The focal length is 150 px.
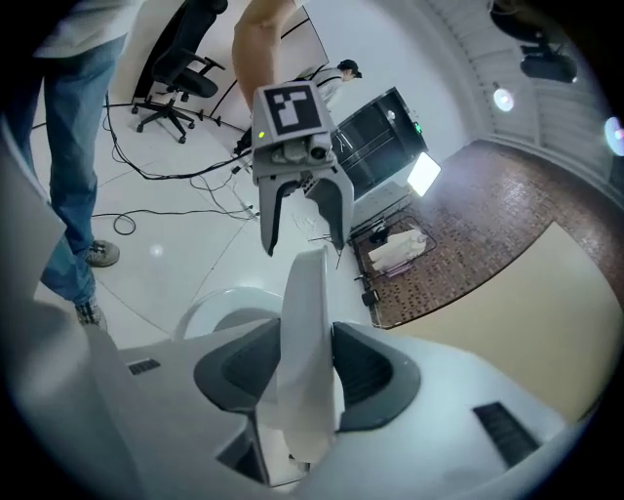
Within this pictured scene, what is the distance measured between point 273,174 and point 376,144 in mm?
4390

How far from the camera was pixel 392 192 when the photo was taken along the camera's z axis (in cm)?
332.6

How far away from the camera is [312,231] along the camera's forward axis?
6.624 feet

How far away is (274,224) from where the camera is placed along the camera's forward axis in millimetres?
169

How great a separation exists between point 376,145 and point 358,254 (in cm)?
290.0

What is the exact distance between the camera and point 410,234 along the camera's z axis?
2228 millimetres

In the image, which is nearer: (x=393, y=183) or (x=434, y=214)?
(x=434, y=214)

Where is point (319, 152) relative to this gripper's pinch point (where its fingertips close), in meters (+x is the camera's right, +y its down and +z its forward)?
(0.020, -0.164, 0.047)

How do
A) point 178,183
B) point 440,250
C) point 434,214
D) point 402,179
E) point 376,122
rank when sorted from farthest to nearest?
point 402,179 → point 376,122 → point 434,214 → point 440,250 → point 178,183

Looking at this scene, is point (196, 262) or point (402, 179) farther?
point (402, 179)

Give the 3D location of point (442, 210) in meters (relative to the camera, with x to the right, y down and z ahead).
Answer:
(2.721, -0.784, 2.340)

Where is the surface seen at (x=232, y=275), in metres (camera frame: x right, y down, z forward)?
(-0.445, 0.158, 0.805)

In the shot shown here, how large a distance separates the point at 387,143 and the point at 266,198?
451.1 centimetres

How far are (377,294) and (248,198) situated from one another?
7.641 ft

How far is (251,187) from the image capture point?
4.579 feet

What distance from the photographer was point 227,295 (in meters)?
0.30

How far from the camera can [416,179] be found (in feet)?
4.24

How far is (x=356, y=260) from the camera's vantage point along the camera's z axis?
10.298ft

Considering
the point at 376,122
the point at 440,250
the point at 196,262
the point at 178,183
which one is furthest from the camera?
the point at 376,122

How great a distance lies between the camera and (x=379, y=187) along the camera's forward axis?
3828 millimetres

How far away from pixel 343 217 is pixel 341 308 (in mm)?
1640

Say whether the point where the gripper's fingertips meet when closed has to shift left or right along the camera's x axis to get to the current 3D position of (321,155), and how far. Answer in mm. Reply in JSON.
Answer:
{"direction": "right", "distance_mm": 22}

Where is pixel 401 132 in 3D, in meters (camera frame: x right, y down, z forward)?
(2.393, -3.003, 2.832)

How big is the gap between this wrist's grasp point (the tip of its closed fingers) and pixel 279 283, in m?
1.01

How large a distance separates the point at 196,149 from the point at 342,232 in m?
1.59

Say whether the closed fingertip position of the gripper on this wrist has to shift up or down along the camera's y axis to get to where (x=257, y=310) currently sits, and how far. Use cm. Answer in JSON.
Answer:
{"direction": "down", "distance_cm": 9.5}

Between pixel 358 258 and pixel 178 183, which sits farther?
pixel 358 258
